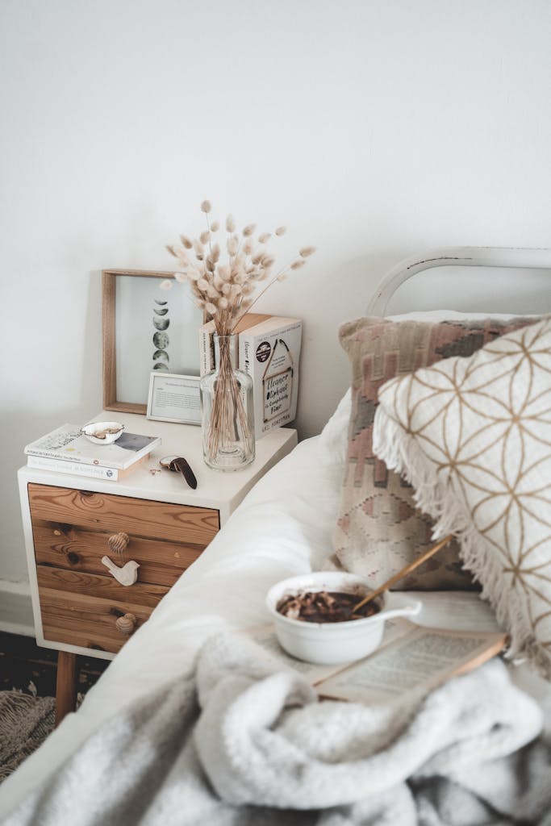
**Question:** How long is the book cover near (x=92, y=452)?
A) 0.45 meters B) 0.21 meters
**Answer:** B)

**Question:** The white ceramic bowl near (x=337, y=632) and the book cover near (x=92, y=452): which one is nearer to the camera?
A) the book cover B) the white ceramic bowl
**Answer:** B)

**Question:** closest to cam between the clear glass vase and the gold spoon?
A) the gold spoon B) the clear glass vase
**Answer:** A)

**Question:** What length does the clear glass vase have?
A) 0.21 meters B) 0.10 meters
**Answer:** A)

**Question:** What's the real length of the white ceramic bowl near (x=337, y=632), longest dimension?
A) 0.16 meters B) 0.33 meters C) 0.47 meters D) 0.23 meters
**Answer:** A)

